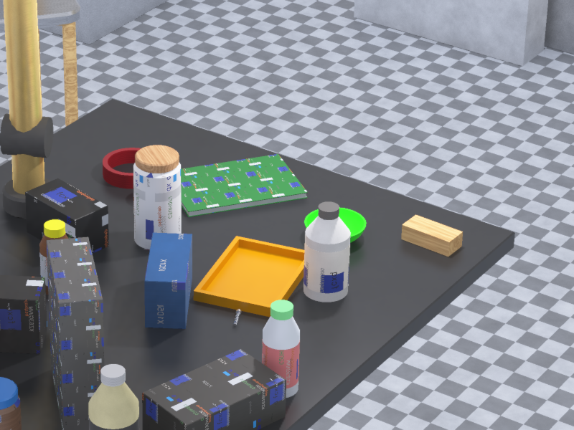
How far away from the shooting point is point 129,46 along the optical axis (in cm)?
539.4

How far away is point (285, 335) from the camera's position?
2.803 m

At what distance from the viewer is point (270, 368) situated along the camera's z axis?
2829mm

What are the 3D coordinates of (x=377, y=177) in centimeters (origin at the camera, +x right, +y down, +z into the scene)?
(20.6, -8.5, 483.1)

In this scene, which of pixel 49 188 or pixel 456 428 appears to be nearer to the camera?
pixel 49 188

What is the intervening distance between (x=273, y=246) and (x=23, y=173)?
0.399 m

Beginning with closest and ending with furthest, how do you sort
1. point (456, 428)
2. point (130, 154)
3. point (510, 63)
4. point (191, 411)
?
point (191, 411) → point (130, 154) → point (456, 428) → point (510, 63)

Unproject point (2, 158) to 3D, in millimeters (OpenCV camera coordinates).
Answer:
(-649, -128, 4865)

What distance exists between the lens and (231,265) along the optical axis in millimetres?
3136

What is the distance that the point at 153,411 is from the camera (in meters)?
2.740

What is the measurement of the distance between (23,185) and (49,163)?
6.77 inches

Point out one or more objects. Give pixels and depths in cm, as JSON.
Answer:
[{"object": "bottle", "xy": [326, 256], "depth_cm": 302.2}, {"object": "box", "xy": [217, 397], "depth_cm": 274.2}]

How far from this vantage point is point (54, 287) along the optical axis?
271.8 centimetres

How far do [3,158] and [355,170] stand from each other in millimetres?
802

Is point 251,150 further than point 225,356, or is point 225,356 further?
point 251,150

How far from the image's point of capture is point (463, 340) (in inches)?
167.53

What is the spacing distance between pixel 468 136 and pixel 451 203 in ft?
1.081

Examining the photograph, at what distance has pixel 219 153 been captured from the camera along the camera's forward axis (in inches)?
135.53
